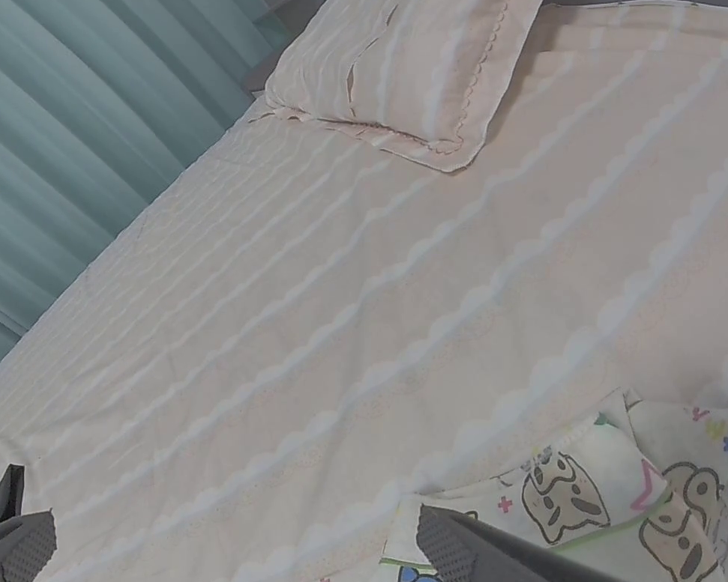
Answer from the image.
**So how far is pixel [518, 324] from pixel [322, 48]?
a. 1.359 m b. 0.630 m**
b.

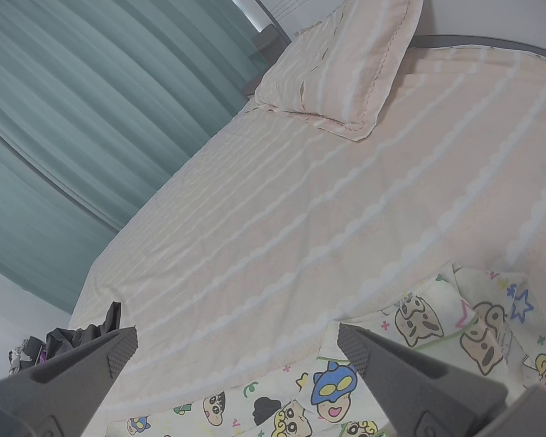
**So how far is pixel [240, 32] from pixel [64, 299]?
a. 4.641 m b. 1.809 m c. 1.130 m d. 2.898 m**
d.

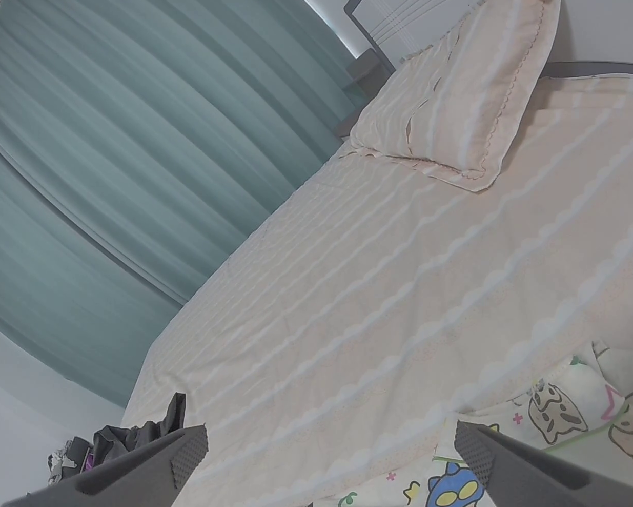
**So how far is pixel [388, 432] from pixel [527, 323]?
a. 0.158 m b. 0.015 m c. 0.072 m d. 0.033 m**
a.

